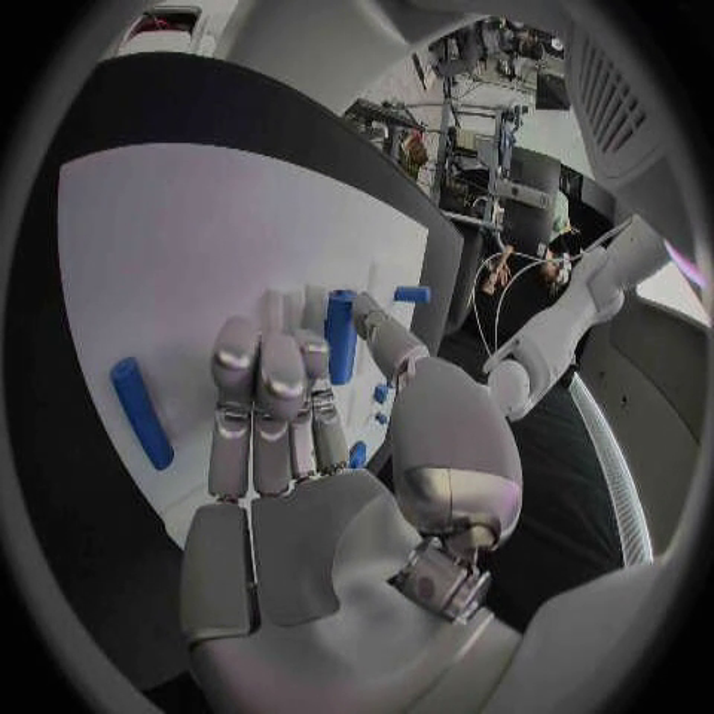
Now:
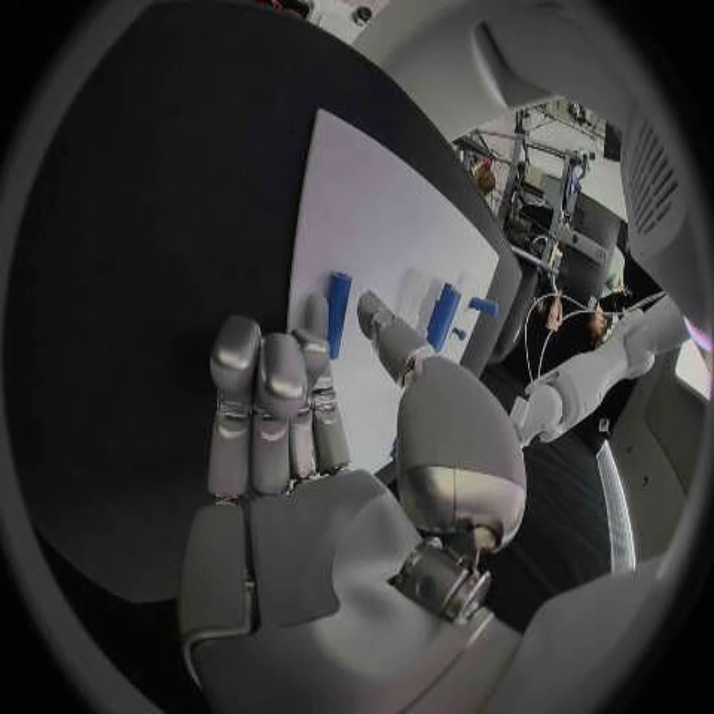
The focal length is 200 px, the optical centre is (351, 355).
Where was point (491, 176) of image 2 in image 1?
[423, 148]
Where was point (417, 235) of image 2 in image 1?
[265, 242]
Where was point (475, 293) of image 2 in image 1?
[402, 281]
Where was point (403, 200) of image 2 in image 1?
[221, 202]
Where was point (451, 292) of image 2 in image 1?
[341, 303]
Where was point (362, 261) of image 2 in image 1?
[175, 322]
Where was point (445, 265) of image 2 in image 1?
[337, 263]
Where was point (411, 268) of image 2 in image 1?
[269, 292]
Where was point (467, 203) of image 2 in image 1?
[359, 168]
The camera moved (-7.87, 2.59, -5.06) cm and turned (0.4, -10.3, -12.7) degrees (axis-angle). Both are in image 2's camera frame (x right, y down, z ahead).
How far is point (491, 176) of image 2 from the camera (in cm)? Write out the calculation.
Same point in image 1: (423, 148)
Lens distortion: too large to triangulate
Depth by eye ≈ 99.2 cm
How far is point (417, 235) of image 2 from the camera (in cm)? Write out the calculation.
Same point in image 1: (265, 242)
Lens distortion: too large to triangulate
Depth by eye ≈ 16.4 cm
